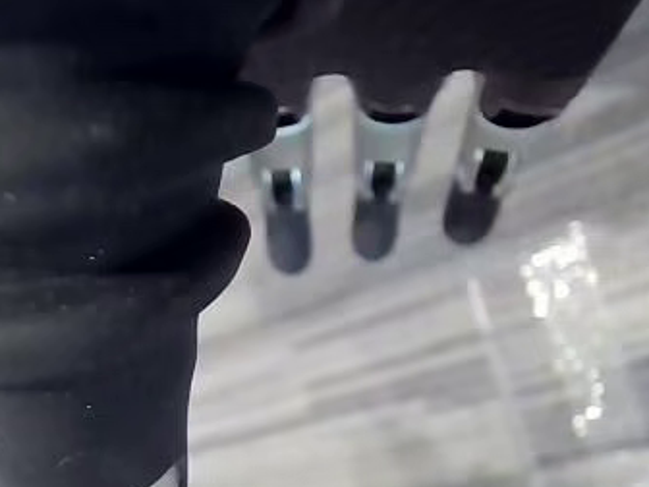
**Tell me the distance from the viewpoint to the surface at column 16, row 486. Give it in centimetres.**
7 cm.

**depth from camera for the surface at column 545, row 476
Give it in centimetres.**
54 cm.

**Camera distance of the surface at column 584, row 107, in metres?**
0.55 m.

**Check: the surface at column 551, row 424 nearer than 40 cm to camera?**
No.

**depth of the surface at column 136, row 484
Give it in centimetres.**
7 cm.

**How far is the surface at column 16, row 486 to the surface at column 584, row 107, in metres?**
0.57 m.

